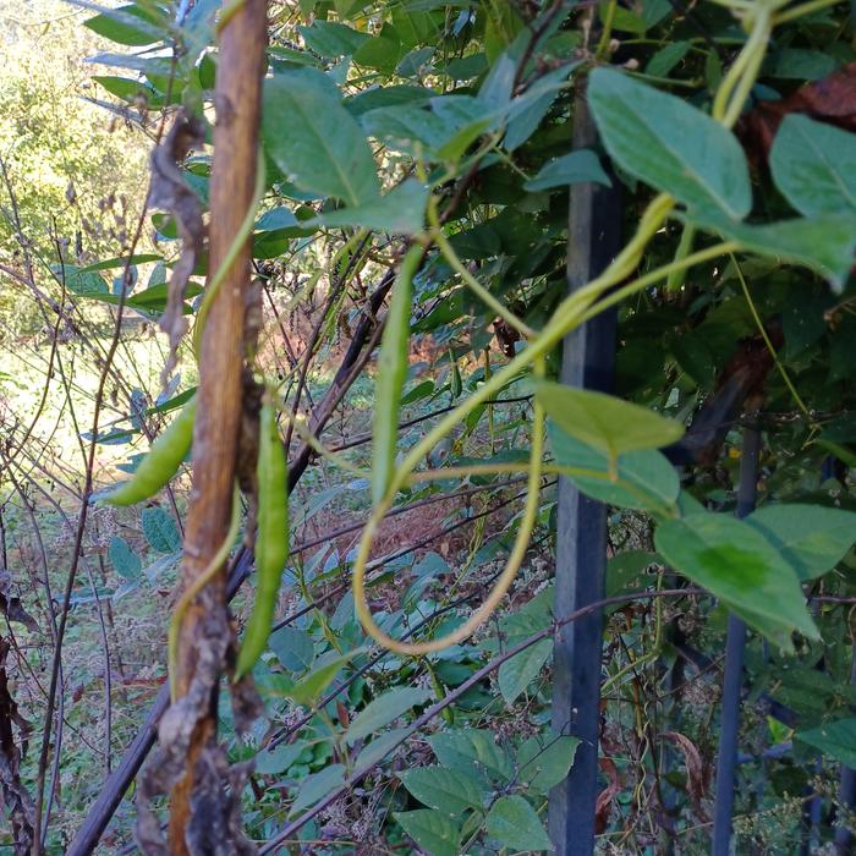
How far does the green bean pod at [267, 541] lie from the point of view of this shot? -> Around 34.7cm
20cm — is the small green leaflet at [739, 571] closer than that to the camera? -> No
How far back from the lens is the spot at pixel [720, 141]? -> Around 29.8cm
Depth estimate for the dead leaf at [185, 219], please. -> Around 33.3cm
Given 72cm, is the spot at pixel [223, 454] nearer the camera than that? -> Yes
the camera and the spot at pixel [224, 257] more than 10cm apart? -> Yes
